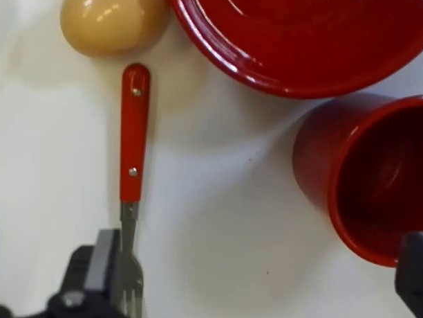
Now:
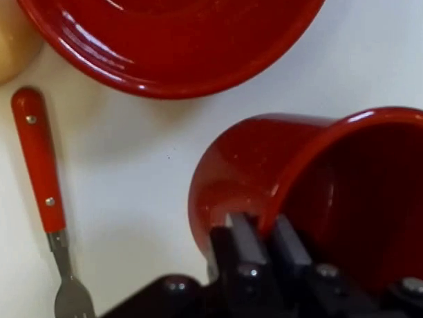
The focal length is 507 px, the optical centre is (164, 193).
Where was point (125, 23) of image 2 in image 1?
[242, 26]
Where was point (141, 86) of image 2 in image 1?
[250, 77]
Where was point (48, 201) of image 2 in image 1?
[131, 171]
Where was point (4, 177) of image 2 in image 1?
[97, 141]
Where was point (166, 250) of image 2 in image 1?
[225, 250]
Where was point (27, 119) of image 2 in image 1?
[133, 91]
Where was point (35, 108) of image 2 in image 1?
[142, 83]
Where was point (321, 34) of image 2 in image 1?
[421, 78]
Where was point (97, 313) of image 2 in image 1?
[144, 295]
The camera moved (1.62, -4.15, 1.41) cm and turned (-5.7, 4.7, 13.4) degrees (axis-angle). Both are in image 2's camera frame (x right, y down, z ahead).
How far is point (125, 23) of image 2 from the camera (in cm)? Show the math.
In image 1: (242, 26)
Lens distortion: small
Corrected for the turn = (242, 26) rotated by (5.7, -4.7, -13.4) degrees = (154, -40)
Parallax in y = -40 - 23 = -63 px
Pixels from centre = -40 - 193 = -233 px
Depth = (focal length · move down - pixels from centre · move ahead) / parallax = (507 · (-4.15) - (-233) · 1.41) / (-63) = (-2104.05 - (-328.53)) / (-63) = -1775.52 / (-63) = 28.2 cm
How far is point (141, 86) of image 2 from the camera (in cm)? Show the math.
In image 1: (250, 77)
Lens distortion: small
Corrected for the turn = (250, 77) rotated by (5.7, -4.7, -13.4) degrees = (174, 12)
Parallax in y = 12 - 86 = -74 px
Pixels from centre = 12 - 193 = -181 px
Depth = (focal length · move down - pixels from centre · move ahead) / parallax = (507 · (-4.15) - (-181) · 1.41) / (-74) = (-2104.05 - (-255.21)) / (-74) = -1848.84 / (-74) = 25.0 cm
